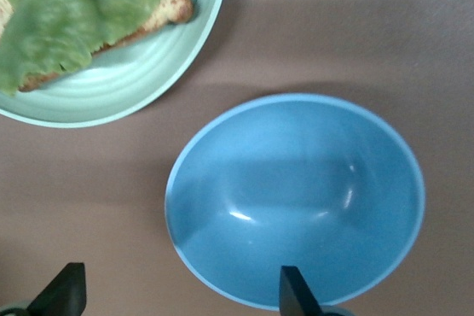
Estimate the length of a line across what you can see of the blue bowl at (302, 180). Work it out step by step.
Actual size ≈ 13.5 cm
Edges: (165, 212), (424, 189)
Size in pixels = √((424 - 165)² + (212 - 189)²) = 260 px
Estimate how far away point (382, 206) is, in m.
0.191
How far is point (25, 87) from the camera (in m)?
0.196
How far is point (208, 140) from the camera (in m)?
0.184
